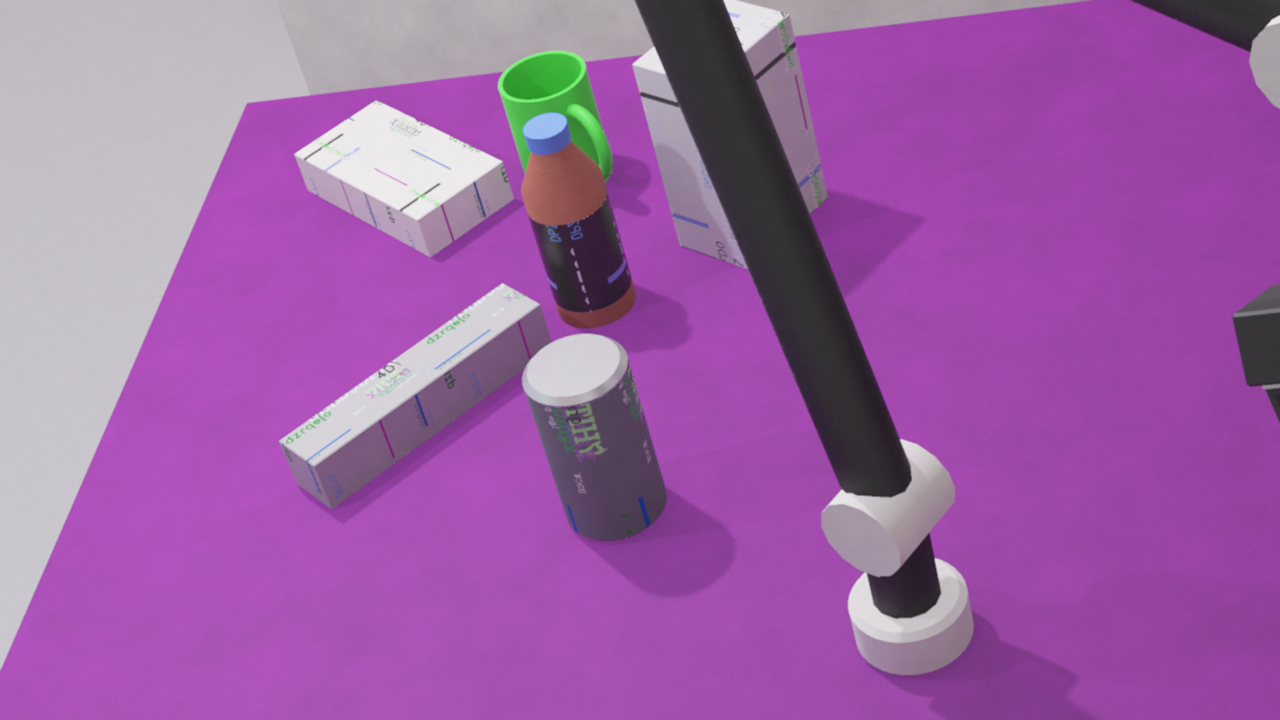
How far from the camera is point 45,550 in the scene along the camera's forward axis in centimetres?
271.5

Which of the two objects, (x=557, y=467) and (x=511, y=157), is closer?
(x=557, y=467)

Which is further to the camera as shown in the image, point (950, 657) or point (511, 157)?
point (511, 157)

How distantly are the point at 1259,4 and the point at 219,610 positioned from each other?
2.625 ft

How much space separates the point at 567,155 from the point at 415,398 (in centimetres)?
19.3

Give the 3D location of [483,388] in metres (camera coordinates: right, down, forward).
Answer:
(-0.107, 0.020, 1.624)

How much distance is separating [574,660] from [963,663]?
9.22 inches

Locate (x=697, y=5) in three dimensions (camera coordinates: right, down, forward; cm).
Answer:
(2.8, -17.0, 113.3)

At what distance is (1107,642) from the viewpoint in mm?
1336

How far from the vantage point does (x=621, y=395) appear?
142.7 centimetres

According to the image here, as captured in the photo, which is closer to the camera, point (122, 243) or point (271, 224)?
point (271, 224)

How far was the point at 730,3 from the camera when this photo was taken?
1.648 metres

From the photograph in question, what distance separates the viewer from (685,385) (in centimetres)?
159.2

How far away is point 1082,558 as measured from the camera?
1390 millimetres

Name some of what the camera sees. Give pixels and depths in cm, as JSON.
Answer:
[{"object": "can", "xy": [595, 436], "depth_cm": 143.0}]

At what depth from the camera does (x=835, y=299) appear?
4.026 ft

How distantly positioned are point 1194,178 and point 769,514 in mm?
412

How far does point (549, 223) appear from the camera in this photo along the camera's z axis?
5.275ft
